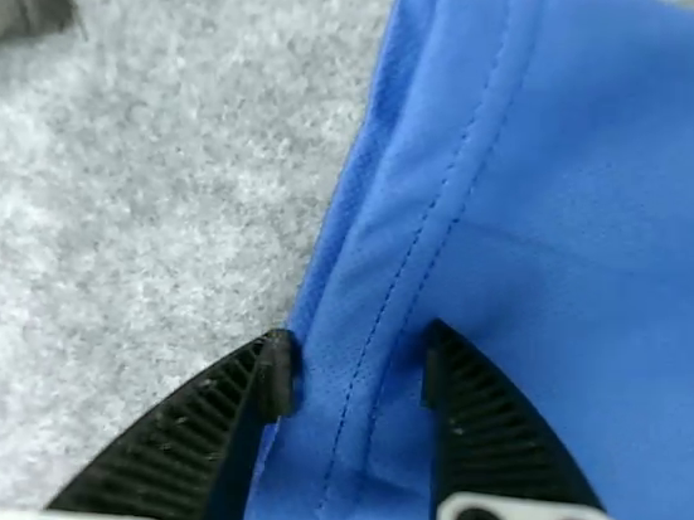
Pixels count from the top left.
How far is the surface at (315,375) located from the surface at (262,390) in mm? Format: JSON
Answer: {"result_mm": 16}
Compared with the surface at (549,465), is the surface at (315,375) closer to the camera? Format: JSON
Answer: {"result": false}
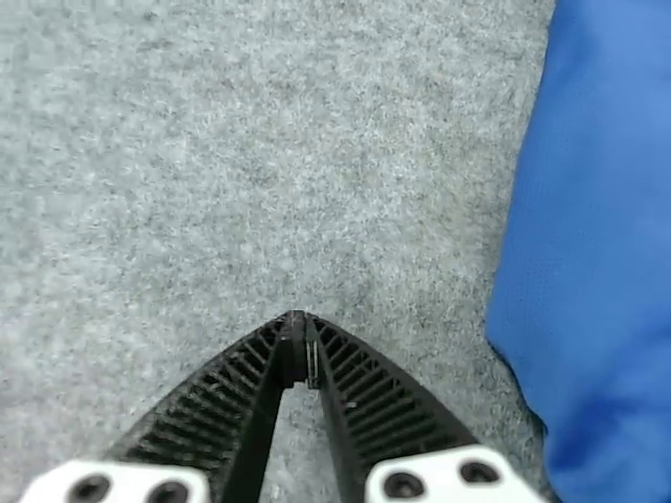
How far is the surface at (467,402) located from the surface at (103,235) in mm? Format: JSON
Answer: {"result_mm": 124}
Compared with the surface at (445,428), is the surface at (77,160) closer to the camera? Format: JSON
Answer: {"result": false}
